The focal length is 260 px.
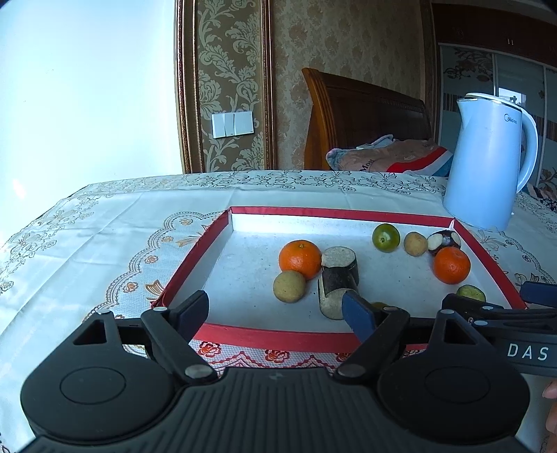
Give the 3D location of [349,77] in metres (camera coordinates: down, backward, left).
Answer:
(-0.932, -1.339, -0.446)

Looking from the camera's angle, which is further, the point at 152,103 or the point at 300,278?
the point at 152,103

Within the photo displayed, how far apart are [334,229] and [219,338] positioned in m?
0.208

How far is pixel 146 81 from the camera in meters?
0.674

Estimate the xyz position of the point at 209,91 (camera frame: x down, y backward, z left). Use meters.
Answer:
(-0.492, -0.801, 0.234)

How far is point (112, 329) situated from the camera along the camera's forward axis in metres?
0.074

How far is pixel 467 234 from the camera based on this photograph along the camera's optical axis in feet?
0.887

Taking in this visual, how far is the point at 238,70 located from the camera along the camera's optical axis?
0.842 meters

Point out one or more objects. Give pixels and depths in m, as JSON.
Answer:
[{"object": "brown longan", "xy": [289, 286], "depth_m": 0.218}, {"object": "red tray", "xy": [194, 265], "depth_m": 0.247}]

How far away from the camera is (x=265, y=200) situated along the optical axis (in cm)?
45.0

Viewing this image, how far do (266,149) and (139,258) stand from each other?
2.836ft

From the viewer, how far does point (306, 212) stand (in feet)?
1.087

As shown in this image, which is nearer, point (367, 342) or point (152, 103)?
point (367, 342)

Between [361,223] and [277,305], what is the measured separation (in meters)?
0.164

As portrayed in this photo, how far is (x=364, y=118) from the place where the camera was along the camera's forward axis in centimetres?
136.2

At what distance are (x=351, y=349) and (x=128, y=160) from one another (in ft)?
2.854

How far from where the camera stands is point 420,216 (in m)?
0.313

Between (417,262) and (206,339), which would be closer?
(206,339)
